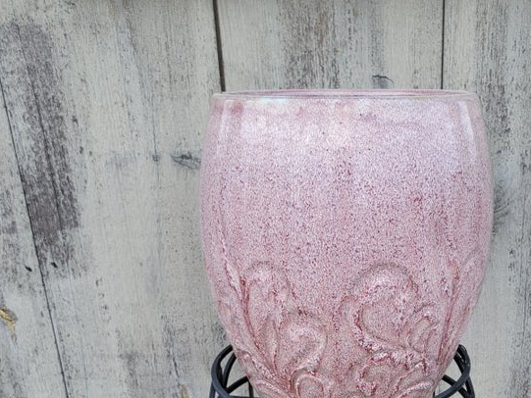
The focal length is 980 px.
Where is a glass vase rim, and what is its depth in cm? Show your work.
Position in the image: (345, 94)
Edge pixels: (212, 96), (475, 94)
Apparent span = sqrt((475 - 212)**2 + (96 - 94)**2) = 263 px
True span ~ 24.3 cm
Depth = focal length * true span / apparent span = 980 * 24.3 / 263 = 90.5 cm
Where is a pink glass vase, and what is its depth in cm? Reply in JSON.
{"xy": [345, 240], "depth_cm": 84.7}
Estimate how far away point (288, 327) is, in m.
0.889
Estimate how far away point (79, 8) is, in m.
1.075
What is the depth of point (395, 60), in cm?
110.0
